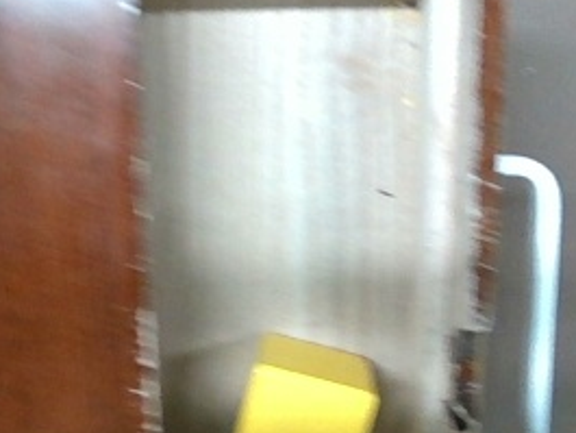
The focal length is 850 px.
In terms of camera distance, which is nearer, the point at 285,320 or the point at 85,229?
the point at 85,229

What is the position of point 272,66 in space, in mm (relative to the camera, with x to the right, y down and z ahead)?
(-7, -64, 363)

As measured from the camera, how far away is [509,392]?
51.3 cm

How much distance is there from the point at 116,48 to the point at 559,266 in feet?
1.046

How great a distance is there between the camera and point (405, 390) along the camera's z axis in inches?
15.13

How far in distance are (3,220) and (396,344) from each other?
183 millimetres

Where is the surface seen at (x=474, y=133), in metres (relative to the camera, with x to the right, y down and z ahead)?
(0.067, -0.030, 0.307)

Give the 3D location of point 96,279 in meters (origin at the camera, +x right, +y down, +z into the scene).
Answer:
(-0.067, 0.022, 0.291)

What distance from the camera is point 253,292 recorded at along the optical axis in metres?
0.378

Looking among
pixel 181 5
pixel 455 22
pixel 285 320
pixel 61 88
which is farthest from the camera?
pixel 285 320

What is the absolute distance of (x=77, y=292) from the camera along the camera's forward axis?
0.292 m

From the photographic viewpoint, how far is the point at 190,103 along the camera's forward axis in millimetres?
365

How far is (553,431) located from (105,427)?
31.7 centimetres

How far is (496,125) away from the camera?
11.85 inches

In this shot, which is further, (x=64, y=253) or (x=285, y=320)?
(x=285, y=320)

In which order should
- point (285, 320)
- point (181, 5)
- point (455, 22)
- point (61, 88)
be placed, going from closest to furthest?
point (61, 88) → point (455, 22) → point (181, 5) → point (285, 320)

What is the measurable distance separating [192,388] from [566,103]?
265mm

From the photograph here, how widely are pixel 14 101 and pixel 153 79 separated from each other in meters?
0.089

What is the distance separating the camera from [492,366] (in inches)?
20.10

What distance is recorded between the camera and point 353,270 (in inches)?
14.82

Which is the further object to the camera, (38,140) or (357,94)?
(357,94)

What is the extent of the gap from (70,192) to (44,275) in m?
0.031

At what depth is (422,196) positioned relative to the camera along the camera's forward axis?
36.1 cm
